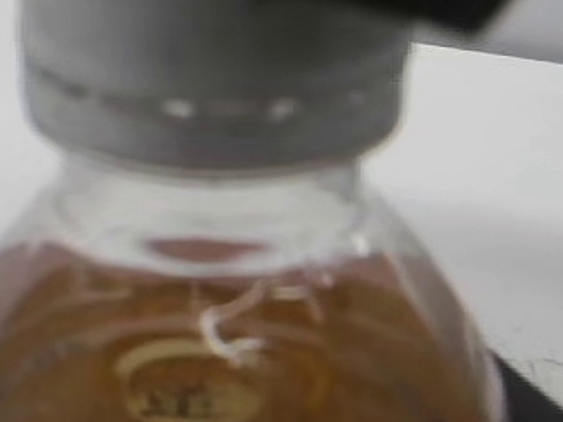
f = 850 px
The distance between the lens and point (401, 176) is 0.464 m.
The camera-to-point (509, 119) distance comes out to 0.535 m.
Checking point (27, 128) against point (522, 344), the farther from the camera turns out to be point (27, 128).
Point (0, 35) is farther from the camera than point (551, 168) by 0.115 m.
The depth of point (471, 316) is 0.362 m.
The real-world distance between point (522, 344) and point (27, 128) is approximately 0.287 m.
